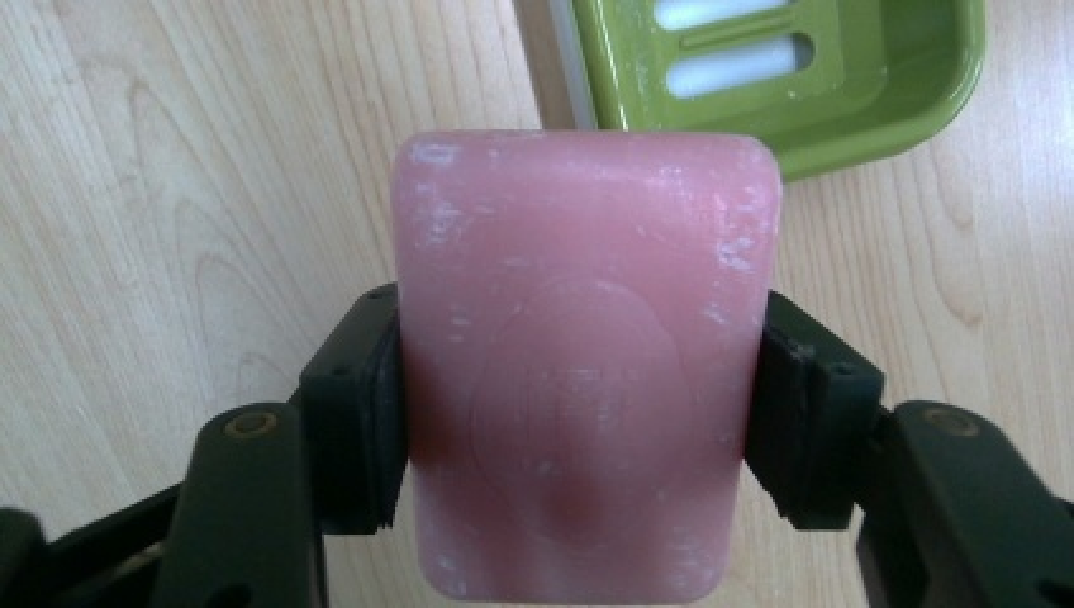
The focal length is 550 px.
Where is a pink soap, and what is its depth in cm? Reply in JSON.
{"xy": [586, 239], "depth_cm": 6.2}
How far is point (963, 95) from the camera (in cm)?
12.6
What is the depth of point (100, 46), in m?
0.137
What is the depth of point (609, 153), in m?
0.061
